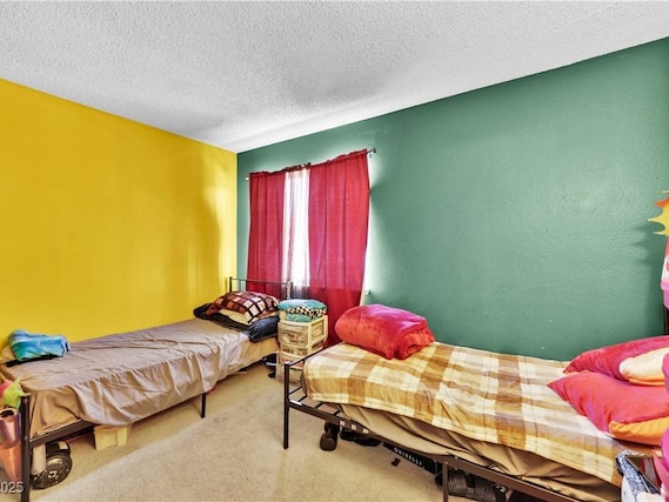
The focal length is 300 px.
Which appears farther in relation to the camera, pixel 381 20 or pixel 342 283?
pixel 342 283

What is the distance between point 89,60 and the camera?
2042mm

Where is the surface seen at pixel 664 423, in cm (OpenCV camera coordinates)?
(124, 65, 114)

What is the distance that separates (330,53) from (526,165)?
1616 millimetres

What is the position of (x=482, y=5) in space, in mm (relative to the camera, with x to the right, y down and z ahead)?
(781, -1295, 1599)

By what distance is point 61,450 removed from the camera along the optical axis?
1.89m

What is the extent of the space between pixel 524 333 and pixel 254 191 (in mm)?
3157

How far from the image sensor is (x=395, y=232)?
287 centimetres

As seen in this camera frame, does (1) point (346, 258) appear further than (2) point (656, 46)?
Yes

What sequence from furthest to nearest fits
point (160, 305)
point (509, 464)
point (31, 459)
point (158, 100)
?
point (160, 305)
point (158, 100)
point (31, 459)
point (509, 464)

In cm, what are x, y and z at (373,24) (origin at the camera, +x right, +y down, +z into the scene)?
(22, -130, 173)

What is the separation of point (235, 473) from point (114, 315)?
1996 millimetres

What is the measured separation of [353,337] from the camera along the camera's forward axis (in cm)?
232

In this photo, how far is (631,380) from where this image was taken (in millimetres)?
1356

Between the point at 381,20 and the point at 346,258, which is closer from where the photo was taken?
the point at 381,20

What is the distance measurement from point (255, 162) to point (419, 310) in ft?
8.86

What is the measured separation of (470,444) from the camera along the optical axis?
148 centimetres

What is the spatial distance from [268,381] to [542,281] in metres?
2.65

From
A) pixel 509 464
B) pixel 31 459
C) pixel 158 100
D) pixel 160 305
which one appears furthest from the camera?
pixel 160 305

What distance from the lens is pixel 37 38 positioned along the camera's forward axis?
1.82 meters

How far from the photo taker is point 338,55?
2.01 m

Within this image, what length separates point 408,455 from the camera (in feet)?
6.05

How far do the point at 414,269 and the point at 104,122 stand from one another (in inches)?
125
